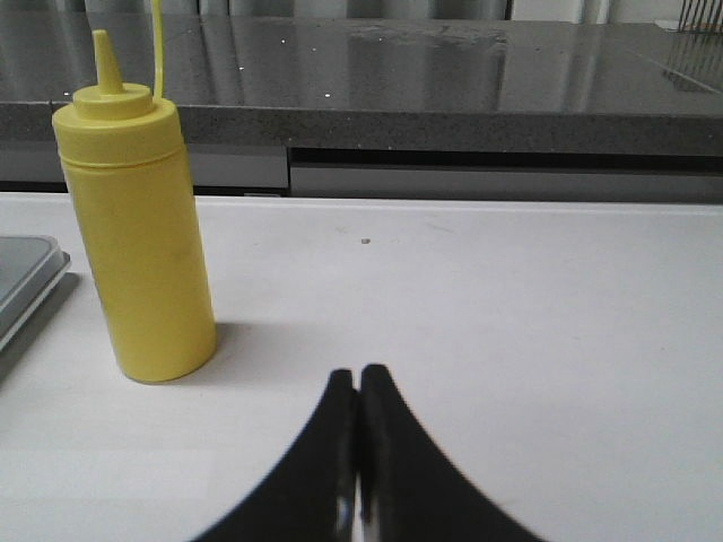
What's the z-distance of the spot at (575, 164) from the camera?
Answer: 58.4 centimetres
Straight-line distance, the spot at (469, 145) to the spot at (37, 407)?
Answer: 41.3 centimetres
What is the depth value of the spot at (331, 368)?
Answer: 35.8 centimetres
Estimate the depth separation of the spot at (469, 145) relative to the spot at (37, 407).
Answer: 21.4 centimetres
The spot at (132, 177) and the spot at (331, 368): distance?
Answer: 16.6 centimetres
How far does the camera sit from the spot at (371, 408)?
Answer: 9.3 centimetres
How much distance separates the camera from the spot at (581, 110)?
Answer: 53.4 centimetres
